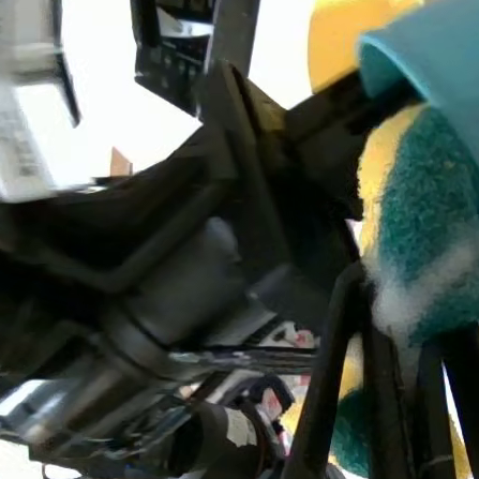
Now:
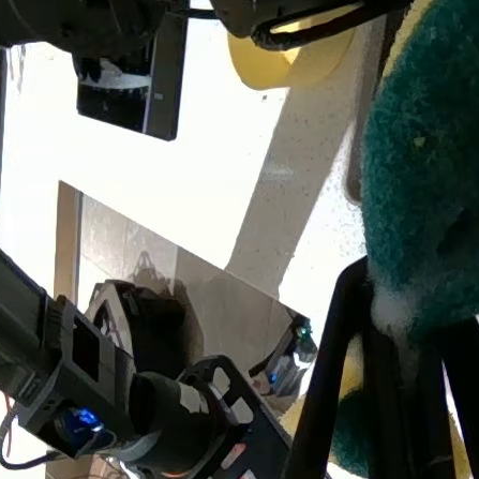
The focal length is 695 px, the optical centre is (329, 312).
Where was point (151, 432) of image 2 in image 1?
[195, 470]
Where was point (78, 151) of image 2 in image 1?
[132, 120]
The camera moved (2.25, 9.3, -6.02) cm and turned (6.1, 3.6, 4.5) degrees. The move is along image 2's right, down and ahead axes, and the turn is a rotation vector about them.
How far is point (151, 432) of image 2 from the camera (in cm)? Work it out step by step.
Match in image 1: (195, 470)
Lens distortion: small
Corrected for the turn = (195, 470) rotated by (-6.1, -3.6, -4.5) degrees = (161, 565)
Disparity in y = 565 - 432 = 133 px
Pixels from centre = 565 - 312 = 253 px
Depth = (focal length * move down - pixels from centre * move ahead) / disparity = (695 * 9.3 - 253 * (-6.02)) / 133 = (6463.5 - (-1523.06)) / 133 = 7986.56 / 133 = 60.0 cm
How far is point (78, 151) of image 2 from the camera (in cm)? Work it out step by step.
Match in image 1: (132, 120)
Lens distortion: small
Corrected for the turn = (132, 120) rotated by (-6.1, -3.6, -4.5) degrees = (77, 212)
Disparity in y = 212 - 151 = 61 px
Pixels from centre = 212 - 312 = -100 px
Depth = (focal length * move down - pixels from centre * move ahead) / disparity = (695 * 9.3 - (-100) * (-6.02)) / 61 = (6463.5 - 602) / 61 = 5861.5 / 61 = 96.1 cm
